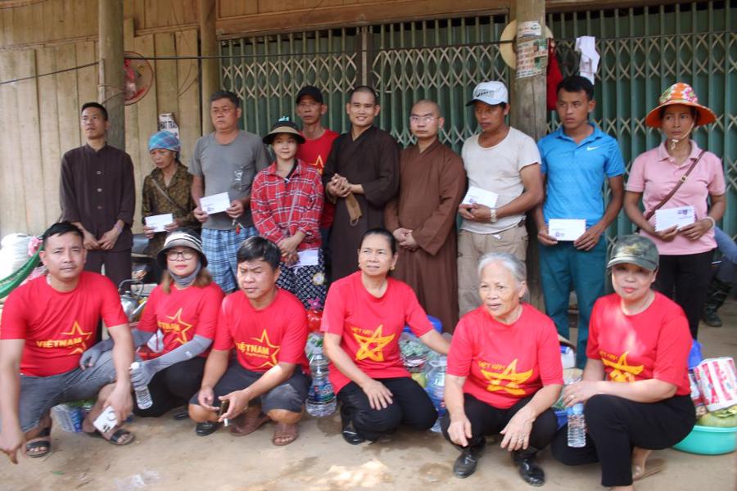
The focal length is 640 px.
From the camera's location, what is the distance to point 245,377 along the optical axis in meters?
3.37

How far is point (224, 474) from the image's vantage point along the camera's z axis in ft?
9.80

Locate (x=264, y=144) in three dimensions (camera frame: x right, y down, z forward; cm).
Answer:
(-73, -70, 445)

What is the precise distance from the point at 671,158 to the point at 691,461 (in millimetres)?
1689

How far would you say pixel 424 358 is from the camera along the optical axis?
3.61m

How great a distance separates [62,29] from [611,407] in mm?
7030

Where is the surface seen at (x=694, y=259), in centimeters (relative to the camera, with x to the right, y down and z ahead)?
(184, 8, 362)

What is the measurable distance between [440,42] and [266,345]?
3.62m

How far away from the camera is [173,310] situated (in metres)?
3.54

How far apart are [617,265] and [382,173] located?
1695 millimetres

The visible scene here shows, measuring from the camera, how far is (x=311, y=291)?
13.7 feet

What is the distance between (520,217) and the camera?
13.0 ft

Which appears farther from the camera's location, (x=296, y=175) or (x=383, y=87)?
(x=383, y=87)

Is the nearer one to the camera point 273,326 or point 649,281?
point 649,281

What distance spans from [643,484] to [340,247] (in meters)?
2.24

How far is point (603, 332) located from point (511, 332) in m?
0.42

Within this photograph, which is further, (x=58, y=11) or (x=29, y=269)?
(x=58, y=11)

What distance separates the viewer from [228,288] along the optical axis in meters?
4.38

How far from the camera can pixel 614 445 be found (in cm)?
262

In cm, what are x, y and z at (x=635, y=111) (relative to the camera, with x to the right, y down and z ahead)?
(230, -116, 553)

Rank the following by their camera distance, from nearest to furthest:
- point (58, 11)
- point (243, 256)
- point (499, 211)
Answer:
point (243, 256) < point (499, 211) < point (58, 11)

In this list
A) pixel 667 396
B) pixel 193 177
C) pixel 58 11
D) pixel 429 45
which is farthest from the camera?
pixel 58 11

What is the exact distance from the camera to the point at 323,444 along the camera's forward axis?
3.28 meters
